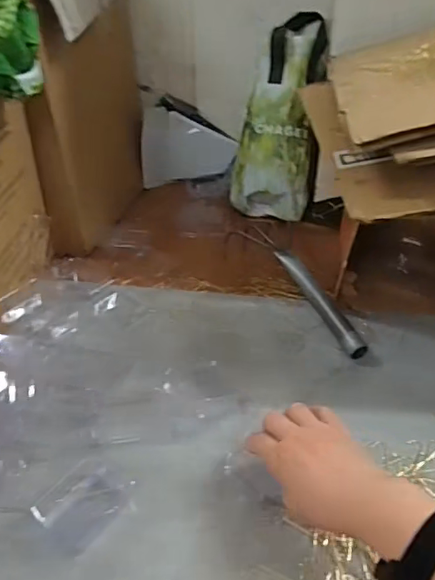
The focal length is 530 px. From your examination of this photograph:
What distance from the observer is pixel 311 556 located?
1.414 feet

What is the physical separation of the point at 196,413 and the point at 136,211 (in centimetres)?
53.2

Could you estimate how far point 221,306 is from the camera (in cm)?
72.6

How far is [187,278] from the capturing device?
791 millimetres

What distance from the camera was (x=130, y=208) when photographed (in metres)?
1.005

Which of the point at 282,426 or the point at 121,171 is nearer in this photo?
the point at 282,426

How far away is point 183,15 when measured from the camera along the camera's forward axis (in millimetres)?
979

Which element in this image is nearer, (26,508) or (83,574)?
(83,574)

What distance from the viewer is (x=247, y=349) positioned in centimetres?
64.7

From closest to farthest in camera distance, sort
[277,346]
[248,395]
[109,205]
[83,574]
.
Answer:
[83,574] → [248,395] → [277,346] → [109,205]

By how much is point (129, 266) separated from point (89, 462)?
385 millimetres

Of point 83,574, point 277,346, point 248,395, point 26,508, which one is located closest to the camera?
point 83,574

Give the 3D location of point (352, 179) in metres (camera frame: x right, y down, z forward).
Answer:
(0.143, -0.115, 0.564)

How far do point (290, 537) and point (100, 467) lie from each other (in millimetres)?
194

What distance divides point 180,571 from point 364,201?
0.387 metres

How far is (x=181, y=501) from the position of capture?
47.4cm

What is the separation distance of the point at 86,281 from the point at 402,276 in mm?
483

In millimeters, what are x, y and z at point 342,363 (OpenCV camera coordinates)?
(154, 92, 640)

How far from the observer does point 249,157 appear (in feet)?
2.986

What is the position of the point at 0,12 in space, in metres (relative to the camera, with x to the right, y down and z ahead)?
(-0.220, -0.278, 0.564)

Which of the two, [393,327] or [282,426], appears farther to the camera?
[393,327]

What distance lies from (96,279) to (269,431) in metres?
0.440

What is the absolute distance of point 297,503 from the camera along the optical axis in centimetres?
41.1
